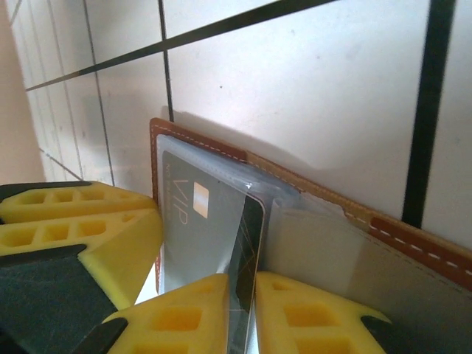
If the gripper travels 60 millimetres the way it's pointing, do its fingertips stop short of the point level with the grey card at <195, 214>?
No
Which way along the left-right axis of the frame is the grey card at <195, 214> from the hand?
Left
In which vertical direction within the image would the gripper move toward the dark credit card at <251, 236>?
Up
